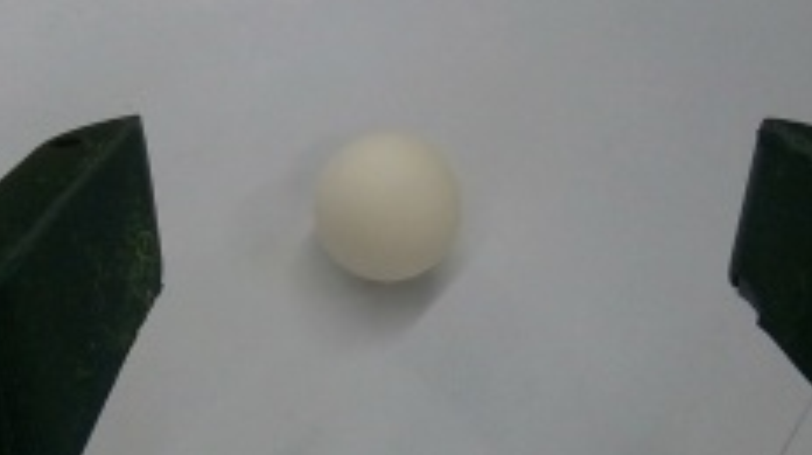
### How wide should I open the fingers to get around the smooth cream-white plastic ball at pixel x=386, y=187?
3.7 centimeters

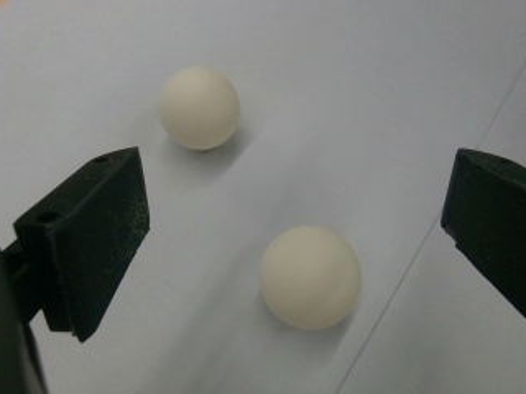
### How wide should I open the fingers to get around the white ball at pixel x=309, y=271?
3.7 centimeters

